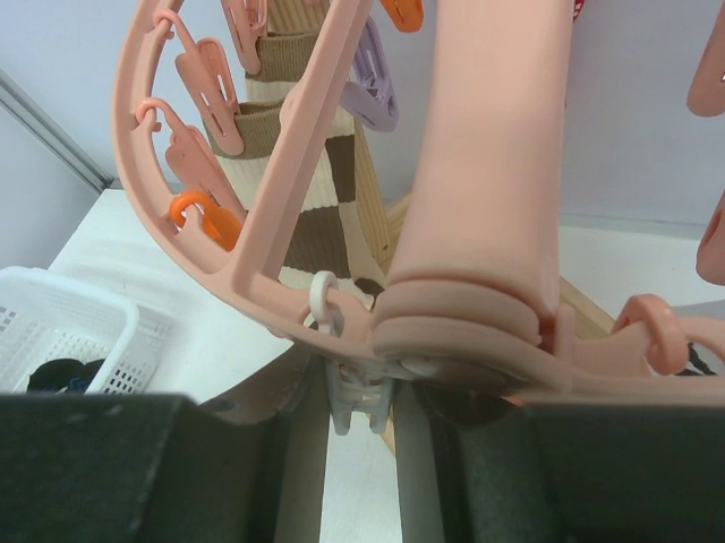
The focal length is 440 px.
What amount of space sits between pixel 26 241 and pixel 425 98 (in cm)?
68.4

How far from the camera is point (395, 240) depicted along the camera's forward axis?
55.5 centimetres

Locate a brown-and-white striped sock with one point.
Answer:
(329, 170)

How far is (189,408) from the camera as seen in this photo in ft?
0.128

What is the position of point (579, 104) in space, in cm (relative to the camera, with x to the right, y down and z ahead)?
(20.9, -16.8, 42.5)

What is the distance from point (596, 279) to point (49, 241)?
851 mm

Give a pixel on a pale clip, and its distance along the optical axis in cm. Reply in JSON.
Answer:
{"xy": [355, 397], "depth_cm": 12.2}

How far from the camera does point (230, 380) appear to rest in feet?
1.725

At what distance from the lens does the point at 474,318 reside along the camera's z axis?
83 millimetres

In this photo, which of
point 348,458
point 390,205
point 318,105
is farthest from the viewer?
point 390,205

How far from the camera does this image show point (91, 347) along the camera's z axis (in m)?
0.592

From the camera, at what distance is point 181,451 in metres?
0.037

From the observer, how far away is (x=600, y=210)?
0.531 m

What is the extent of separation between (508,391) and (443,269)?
2.7 centimetres

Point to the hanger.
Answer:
(262, 283)

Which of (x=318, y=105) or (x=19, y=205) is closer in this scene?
(x=318, y=105)

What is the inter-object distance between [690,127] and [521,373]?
0.460 m

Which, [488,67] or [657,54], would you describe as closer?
[488,67]

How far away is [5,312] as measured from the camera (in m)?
0.566

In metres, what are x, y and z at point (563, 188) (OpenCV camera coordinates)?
(0.235, -0.105, 0.518)
